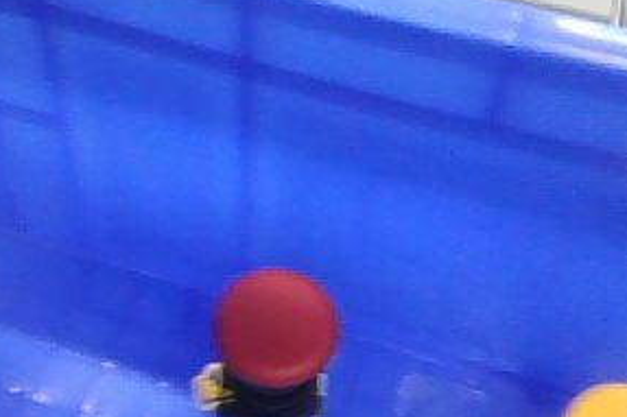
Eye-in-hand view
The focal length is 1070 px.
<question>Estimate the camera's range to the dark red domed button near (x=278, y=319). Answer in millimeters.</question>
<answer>roughly 318 millimeters</answer>
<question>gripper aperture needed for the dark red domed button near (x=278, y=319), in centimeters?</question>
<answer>roughly 3.6 centimeters</answer>
